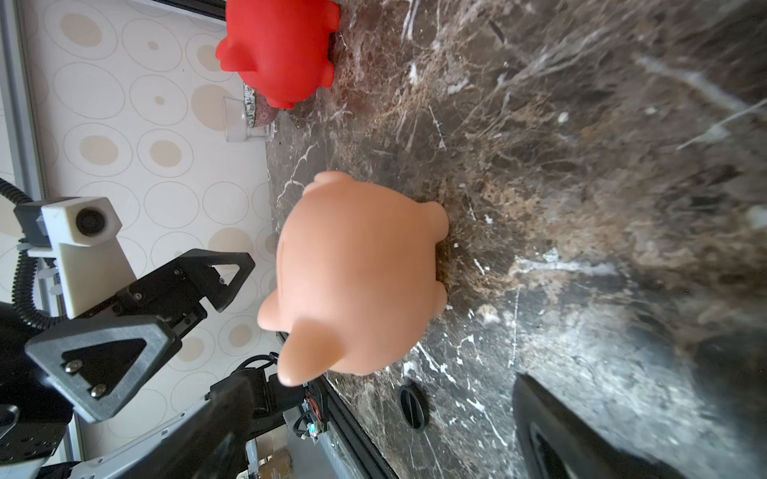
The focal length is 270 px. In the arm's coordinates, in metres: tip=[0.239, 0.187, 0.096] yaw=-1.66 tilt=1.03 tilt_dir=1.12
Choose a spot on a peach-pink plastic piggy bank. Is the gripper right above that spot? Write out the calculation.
Peach-pink plastic piggy bank: at (358, 296)
Going straight down, the gripper lands at: (526, 327)
Gap right in the picture ≈ -0.044 m
Gap up in the picture ≈ 0.016 m
Picture right, in the arm's axes = (cos(yaw), sin(yaw)) = (cos(-1.66), sin(-1.66)) = (-0.089, -0.996)
Picture up, in the arm's axes = (-sin(yaw), cos(yaw)) = (0.996, -0.089)
Move = gap right · picture right + gap up · picture up = -0.044 · (-0.089, -0.996) + 0.016 · (0.996, -0.089) = (0.020, 0.042) m
Goal = tip + move = (0.239, 0.187) + (0.020, 0.042) = (0.259, 0.229) m
Distance to move = √(0.020² + 0.042²) = 0.047 m
Lined up (within 0.02 m)? 0.047 ≥ 0.02, so no
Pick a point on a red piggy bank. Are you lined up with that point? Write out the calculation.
Red piggy bank: at (273, 47)
Going straight down, the gripper lands at: (526, 327)
Gap right in the picture ≈ -0.225 m
Gap up in the picture ≈ 0.194 m
Picture right, in the arm's axes = (cos(yaw), sin(yaw)) = (cos(-1.66), sin(-1.66)) = (-0.089, -0.996)
Picture up, in the arm's axes = (-sin(yaw), cos(yaw)) = (0.996, -0.089)
Move = gap right · picture right + gap up · picture up = -0.225 · (-0.089, -0.996) + 0.194 · (0.996, -0.089) = (0.213, 0.207) m
Goal = tip + move = (0.239, 0.187) + (0.213, 0.207) = (0.452, 0.394) m
Distance to move = √(0.213² + 0.207²) = 0.297 m
Lined up (within 0.02 m)? 0.297 ≥ 0.02, so no
